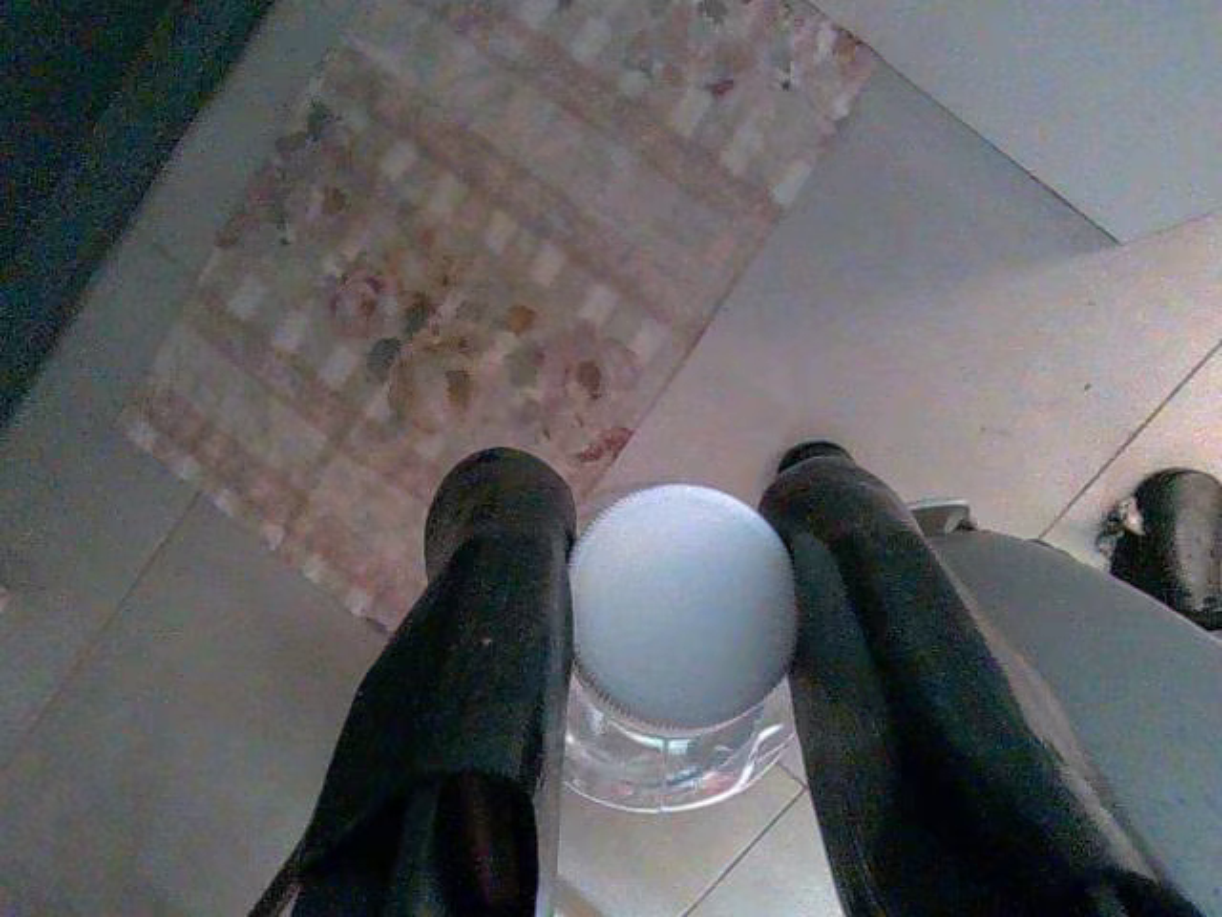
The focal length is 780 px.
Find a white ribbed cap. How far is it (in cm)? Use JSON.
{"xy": [684, 625], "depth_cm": 8.6}
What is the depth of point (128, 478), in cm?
74.5
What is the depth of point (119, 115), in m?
0.625
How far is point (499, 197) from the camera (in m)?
0.664
